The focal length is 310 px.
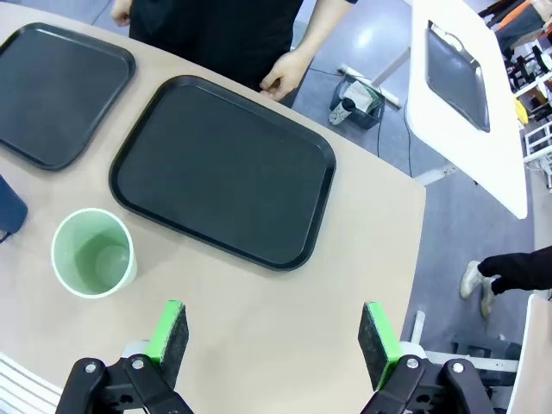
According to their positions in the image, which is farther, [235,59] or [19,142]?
[235,59]

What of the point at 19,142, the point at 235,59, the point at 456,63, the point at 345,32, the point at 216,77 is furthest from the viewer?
the point at 345,32

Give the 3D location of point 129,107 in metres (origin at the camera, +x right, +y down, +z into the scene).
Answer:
(-0.249, -0.181, 0.468)

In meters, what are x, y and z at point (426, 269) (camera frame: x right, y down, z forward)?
(0.894, 0.332, 1.699)

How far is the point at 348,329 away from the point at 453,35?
1.079 m

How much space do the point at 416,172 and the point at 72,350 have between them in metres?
1.982

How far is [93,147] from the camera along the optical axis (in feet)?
1.422

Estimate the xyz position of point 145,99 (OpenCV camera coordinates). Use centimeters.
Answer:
(-22.7, -19.7, 48.2)

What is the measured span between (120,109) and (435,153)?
2050mm

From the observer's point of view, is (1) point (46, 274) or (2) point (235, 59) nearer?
(1) point (46, 274)

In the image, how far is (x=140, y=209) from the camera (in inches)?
17.20

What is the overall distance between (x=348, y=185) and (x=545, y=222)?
3.371 meters

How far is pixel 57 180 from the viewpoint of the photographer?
0.402 metres

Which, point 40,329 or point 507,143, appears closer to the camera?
point 40,329

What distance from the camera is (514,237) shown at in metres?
2.140

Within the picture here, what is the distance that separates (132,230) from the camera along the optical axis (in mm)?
428

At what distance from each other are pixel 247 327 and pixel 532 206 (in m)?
3.322

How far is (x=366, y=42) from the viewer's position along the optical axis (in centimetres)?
205.3

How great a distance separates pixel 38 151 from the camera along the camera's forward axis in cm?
39.5

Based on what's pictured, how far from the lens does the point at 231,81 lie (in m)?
0.548

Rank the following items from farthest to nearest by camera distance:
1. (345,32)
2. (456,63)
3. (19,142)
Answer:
(345,32), (456,63), (19,142)

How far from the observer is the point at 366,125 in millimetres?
1775

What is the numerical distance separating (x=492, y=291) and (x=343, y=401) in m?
1.911
